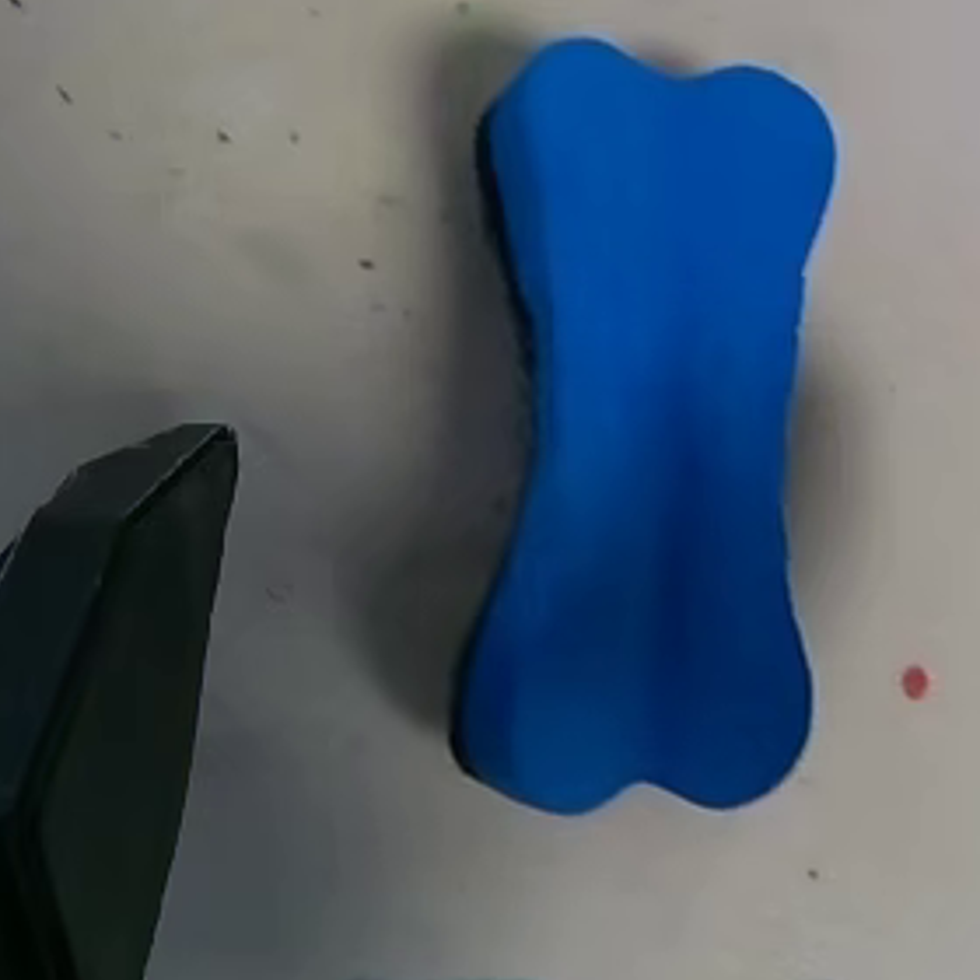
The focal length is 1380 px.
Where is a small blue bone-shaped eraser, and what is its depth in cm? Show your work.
Pixel: (656, 470)
Endpoints: (630, 785), (661, 68)
Size in the image = √((661 - 630)² + (785 - 68)²) = 718 px
Real size ≈ 6.5 cm
Distance = focal length × real size / size in the image = 1380 × 6.5 / 718 = 12.5 cm
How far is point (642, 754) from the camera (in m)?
0.12
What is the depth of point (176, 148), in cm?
12.6
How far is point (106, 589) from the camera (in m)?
0.09
